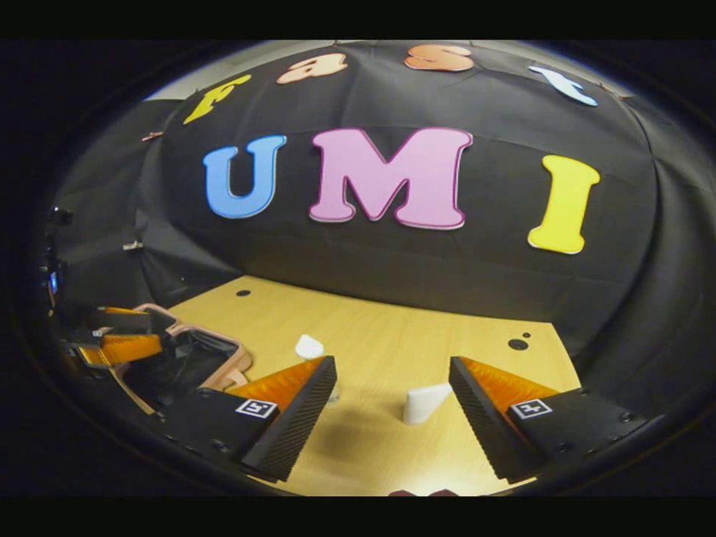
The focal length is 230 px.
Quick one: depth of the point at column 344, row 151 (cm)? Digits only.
48.1
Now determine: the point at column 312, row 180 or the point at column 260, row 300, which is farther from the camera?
point at column 260, row 300
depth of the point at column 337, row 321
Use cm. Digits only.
55.9
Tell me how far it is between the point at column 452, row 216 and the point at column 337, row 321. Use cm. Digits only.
40.3
